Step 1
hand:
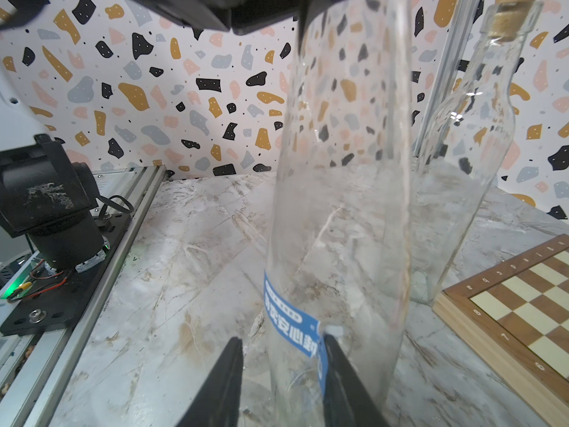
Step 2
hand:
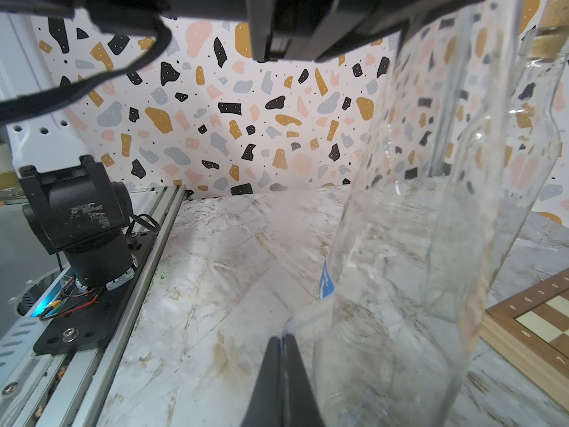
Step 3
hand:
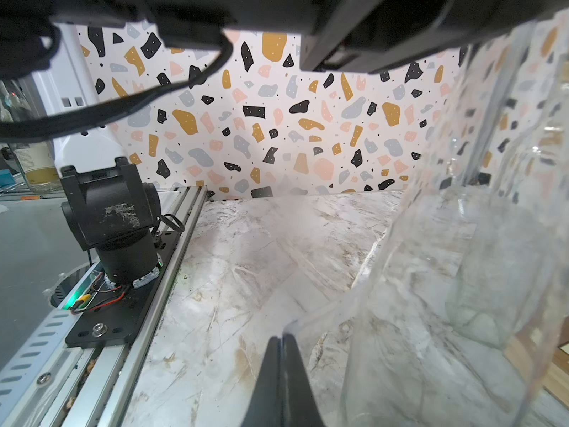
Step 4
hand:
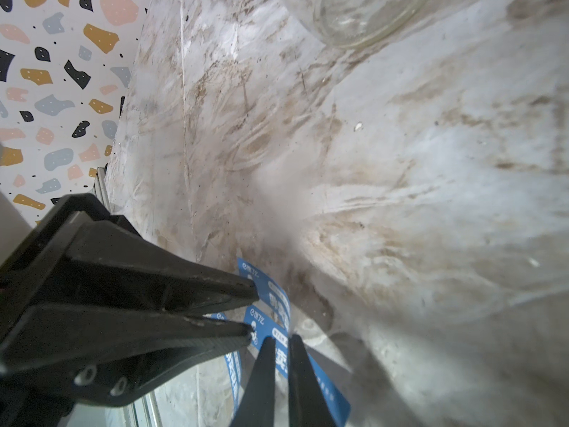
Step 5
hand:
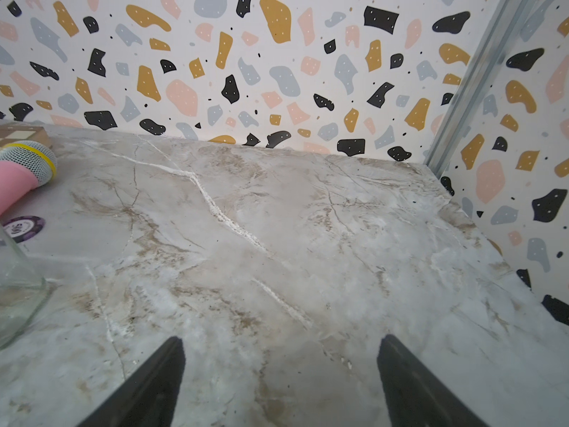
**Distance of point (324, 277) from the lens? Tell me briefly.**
That's 24.4 centimetres.

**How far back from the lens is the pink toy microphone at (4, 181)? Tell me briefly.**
25.2 centimetres, roughly.

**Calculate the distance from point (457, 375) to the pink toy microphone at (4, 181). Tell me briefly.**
The distance is about 46.4 centimetres.

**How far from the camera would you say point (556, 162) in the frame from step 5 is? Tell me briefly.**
I'd estimate 29.2 centimetres.

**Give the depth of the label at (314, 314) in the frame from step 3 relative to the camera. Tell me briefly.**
The label at (314, 314) in the frame from step 3 sits about 28.6 centimetres away.

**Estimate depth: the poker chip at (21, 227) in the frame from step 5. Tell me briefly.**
About 24.7 centimetres.

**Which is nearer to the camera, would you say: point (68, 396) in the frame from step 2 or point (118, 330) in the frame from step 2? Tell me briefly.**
That's point (68, 396) in the frame from step 2.

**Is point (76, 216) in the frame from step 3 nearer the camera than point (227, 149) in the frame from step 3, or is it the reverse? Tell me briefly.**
That would be point (76, 216) in the frame from step 3.

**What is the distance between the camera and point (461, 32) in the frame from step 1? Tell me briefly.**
Point (461, 32) in the frame from step 1 sits about 55.6 centimetres away.

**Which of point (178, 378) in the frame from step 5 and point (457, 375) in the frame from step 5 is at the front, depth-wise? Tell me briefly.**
Point (178, 378) in the frame from step 5 is closest.

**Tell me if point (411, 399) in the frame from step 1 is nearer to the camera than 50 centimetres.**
Yes.

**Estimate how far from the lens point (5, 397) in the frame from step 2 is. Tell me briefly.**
Roughly 20.8 centimetres from the viewpoint.

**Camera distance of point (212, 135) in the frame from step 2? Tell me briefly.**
About 57.3 centimetres.

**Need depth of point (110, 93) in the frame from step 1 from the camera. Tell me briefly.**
Roughly 50.3 centimetres from the viewpoint.

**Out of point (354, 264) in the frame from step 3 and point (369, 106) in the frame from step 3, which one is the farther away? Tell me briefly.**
Point (369, 106) in the frame from step 3 lies farther out.

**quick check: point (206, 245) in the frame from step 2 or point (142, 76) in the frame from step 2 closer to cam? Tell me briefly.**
Point (206, 245) in the frame from step 2, it seems.

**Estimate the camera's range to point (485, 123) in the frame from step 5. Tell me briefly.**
About 39.1 centimetres from the camera.

